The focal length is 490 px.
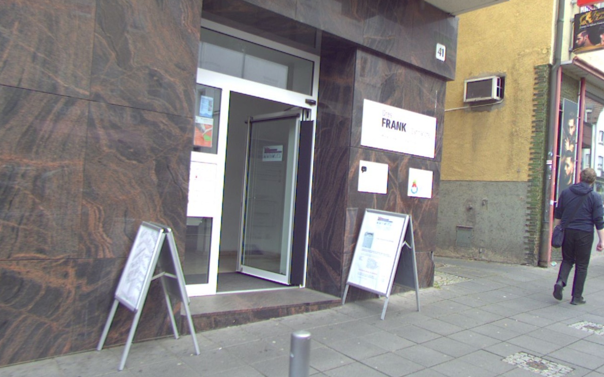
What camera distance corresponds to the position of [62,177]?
379 centimetres

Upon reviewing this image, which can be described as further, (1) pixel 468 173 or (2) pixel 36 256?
(1) pixel 468 173

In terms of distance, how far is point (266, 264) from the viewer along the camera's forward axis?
811cm

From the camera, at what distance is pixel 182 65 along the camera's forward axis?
433cm

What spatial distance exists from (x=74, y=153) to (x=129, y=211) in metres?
0.60

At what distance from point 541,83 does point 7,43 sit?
8384 millimetres

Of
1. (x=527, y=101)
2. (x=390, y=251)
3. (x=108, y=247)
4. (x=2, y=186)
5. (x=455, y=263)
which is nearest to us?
(x=2, y=186)

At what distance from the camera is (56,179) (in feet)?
12.3

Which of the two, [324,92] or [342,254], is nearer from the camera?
[342,254]

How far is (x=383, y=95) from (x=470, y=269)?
344 centimetres

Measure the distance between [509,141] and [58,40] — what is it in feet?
26.3

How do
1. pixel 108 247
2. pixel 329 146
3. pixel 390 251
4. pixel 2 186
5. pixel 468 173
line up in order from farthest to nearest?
1. pixel 468 173
2. pixel 329 146
3. pixel 390 251
4. pixel 108 247
5. pixel 2 186

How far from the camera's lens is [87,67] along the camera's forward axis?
3856 mm

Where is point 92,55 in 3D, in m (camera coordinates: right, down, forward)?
(-1.66, -1.01, 3.94)

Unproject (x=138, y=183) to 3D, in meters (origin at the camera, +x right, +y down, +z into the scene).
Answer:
(-1.36, -0.04, 4.13)

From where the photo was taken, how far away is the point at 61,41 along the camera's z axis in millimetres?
3751

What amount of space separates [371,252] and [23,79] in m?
3.74

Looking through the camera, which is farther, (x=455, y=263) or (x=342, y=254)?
(x=455, y=263)

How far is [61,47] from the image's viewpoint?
3.74m

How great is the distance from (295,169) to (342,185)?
2.36 ft

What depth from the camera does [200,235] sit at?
8.98m

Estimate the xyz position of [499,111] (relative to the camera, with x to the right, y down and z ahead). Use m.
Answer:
(3.82, -1.44, 9.50)

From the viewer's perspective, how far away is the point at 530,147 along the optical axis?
8970mm
